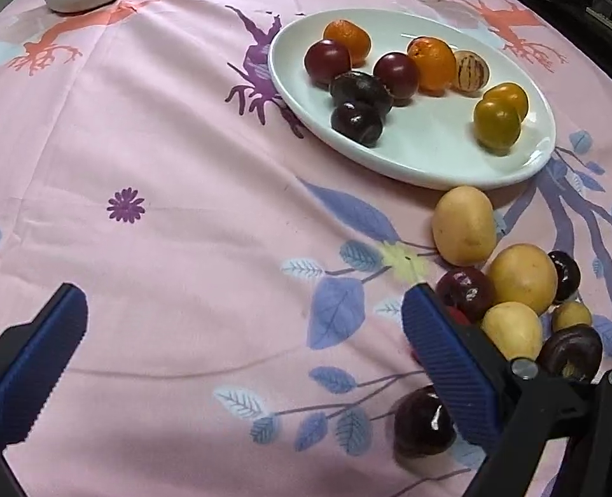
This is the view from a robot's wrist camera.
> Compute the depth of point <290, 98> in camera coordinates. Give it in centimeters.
24.4cm.
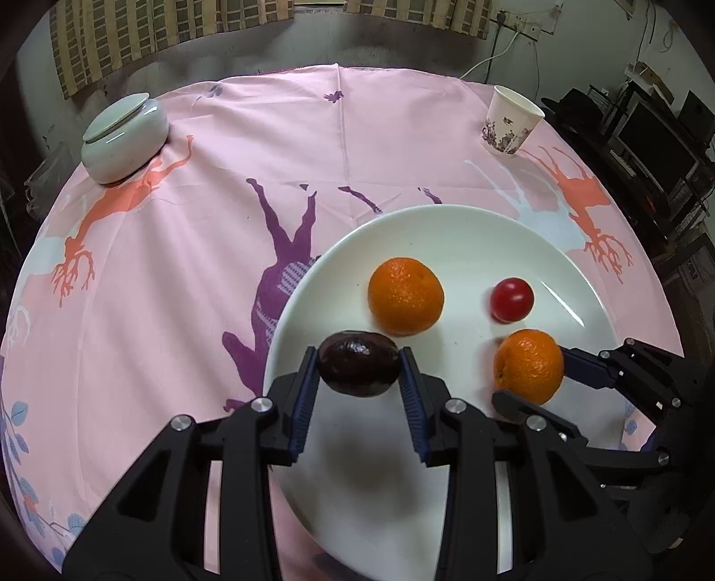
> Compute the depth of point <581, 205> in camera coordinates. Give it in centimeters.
25.4cm.
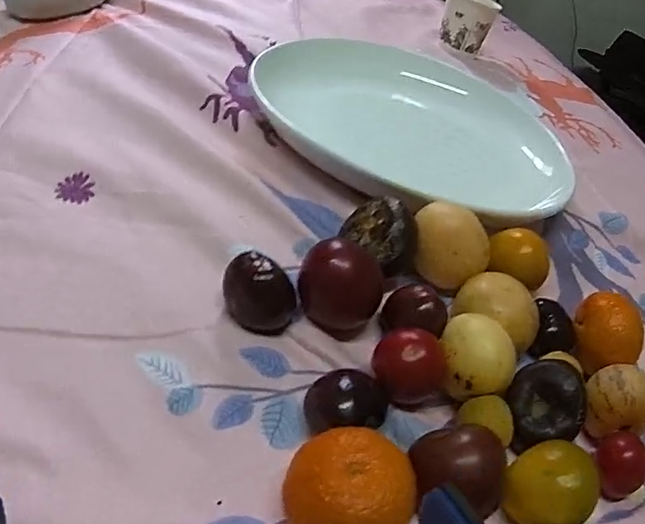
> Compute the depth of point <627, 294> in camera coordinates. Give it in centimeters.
31.6cm.
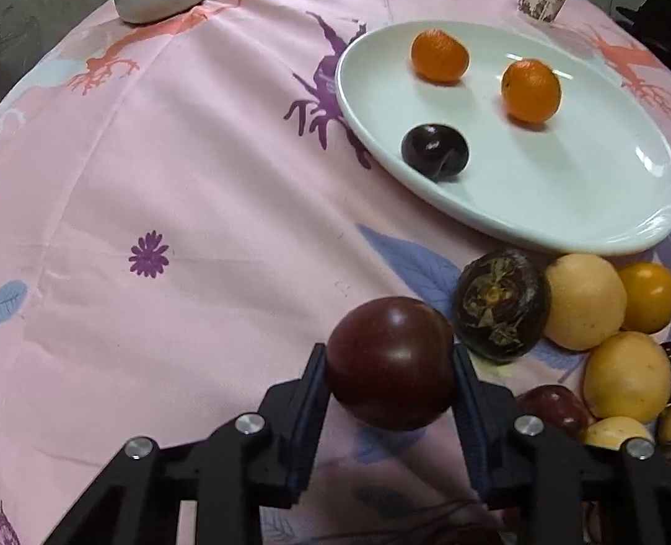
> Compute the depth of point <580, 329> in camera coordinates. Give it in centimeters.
13.4cm.
